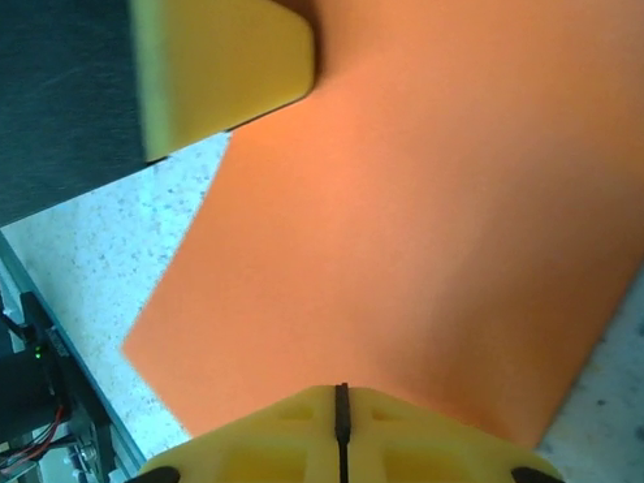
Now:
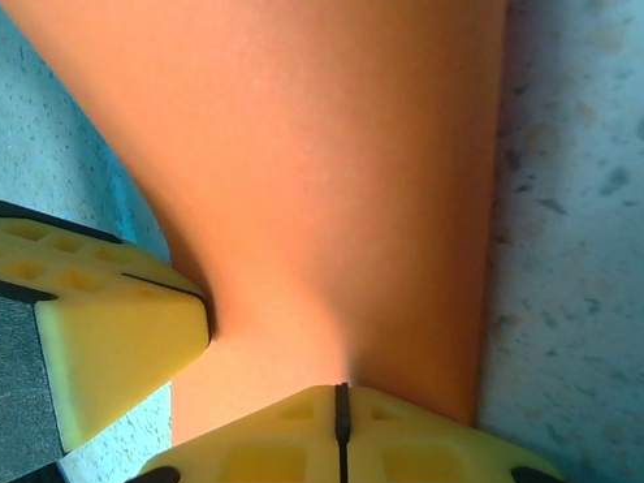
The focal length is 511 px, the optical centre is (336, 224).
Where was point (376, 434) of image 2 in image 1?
on the gripper
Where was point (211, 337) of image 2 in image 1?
[315, 81]
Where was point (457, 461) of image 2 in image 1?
on the gripper
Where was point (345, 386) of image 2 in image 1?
on the gripper
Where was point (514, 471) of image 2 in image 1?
on the gripper
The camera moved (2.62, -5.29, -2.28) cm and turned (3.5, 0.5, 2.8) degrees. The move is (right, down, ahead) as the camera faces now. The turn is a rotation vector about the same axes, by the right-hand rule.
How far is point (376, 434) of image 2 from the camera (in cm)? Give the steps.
Match in image 1: it moves with the camera, so can't triangulate
Estimated depth ≈ 7.1 cm
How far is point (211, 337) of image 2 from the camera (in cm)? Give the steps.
Match in image 1: (315, 81)
Lens distortion: small
Corrected for the turn = (315, 81) rotated by (-3.5, -0.5, -2.8) degrees = (305, 115)
Disparity in y = 115 - 337 = -222 px
Pixels from centre = 115 - 224 = -109 px
Depth = (focal length × move down - pixels from centre × move ahead) / disparity = (511 × (-5.29) - (-109) × (-2.28)) / (-222) = (-2703.19 - 248.52) / (-222) = -2951.71 / (-222) = 13.3 cm
